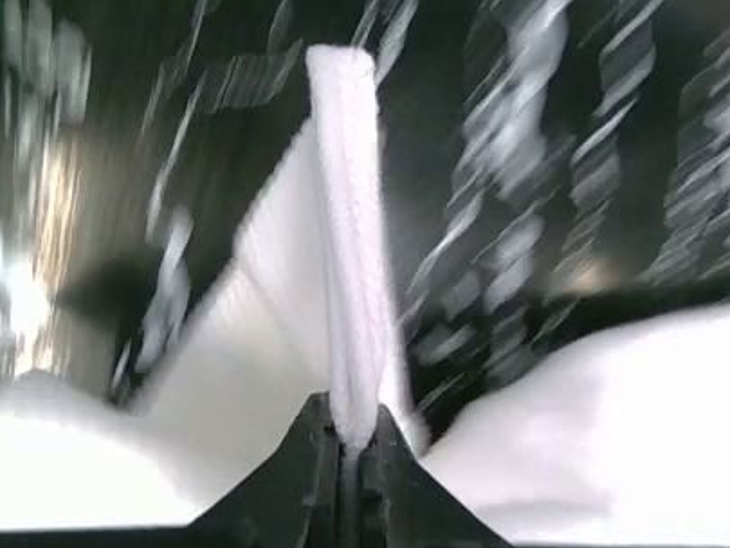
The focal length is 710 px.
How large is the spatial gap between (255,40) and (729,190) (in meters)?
0.194

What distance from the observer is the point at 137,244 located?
9.70 inches

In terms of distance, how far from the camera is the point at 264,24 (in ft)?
0.779

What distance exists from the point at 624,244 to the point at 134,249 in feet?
0.616

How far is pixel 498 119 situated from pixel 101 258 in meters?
0.150

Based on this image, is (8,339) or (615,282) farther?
(615,282)

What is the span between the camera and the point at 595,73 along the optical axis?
0.263 meters

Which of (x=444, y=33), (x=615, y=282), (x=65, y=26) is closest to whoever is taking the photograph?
(x=65, y=26)

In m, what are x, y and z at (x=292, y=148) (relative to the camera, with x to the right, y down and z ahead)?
(-0.025, -0.043, 0.249)

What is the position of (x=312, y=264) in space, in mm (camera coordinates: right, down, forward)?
(-19, -3, 254)

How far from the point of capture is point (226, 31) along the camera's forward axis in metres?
0.236

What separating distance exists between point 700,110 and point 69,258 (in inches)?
9.47

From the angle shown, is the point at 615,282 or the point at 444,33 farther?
the point at 615,282

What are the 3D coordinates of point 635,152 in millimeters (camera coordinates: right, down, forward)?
(104, -46, 273)

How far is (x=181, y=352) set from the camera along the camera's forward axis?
0.846 feet

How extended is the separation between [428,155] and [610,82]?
0.074 m

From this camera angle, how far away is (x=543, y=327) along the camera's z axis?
0.932ft

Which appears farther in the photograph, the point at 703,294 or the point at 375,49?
the point at 703,294

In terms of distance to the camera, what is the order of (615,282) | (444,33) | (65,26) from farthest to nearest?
(615,282), (444,33), (65,26)

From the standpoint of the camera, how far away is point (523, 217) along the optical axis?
0.271 metres

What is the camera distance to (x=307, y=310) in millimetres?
251

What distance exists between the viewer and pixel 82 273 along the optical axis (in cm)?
24.5

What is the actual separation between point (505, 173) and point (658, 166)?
63mm
